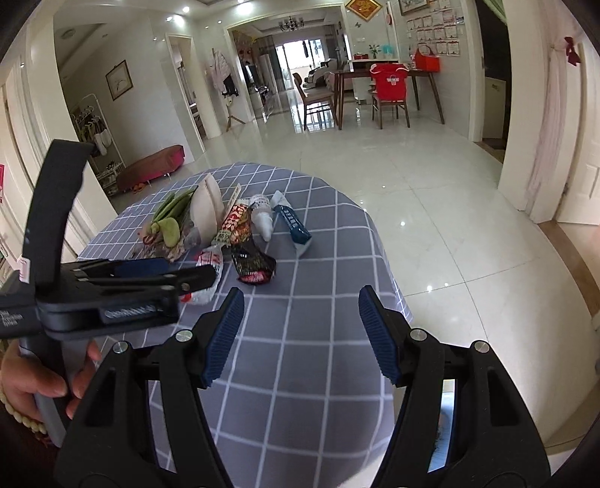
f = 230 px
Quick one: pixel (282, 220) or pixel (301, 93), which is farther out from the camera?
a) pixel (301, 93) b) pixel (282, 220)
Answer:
a
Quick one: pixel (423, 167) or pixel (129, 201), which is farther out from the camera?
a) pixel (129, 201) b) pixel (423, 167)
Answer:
a
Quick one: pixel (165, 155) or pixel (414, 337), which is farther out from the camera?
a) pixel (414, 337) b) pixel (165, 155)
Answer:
b
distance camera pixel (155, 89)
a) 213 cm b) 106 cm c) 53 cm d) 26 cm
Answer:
a
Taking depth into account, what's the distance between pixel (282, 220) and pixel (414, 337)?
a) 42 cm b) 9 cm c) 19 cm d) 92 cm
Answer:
c
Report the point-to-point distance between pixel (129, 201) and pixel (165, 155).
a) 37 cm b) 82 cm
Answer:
b
